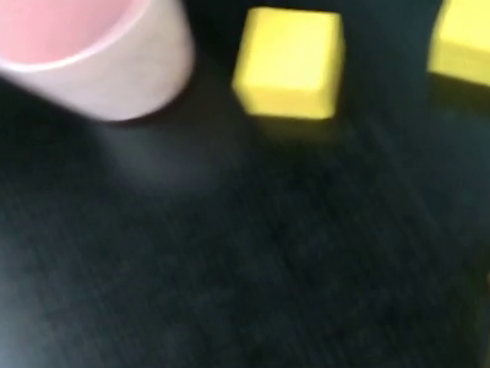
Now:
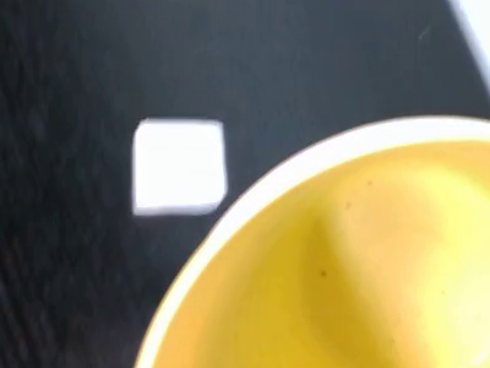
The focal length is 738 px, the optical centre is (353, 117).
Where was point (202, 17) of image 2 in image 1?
out of view
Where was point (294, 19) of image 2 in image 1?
out of view
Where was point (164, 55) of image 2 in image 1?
out of view
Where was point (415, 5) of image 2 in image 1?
out of view
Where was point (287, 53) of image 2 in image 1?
out of view
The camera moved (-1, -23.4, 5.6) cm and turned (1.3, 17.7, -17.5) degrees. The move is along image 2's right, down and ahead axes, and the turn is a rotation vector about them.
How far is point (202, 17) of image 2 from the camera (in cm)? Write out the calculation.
In image 1: out of view, so can't triangulate
Estimated depth ≈ 34.2 cm
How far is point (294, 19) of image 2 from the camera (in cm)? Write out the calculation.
In image 1: out of view, so can't triangulate
Estimated depth ≈ 35.8 cm
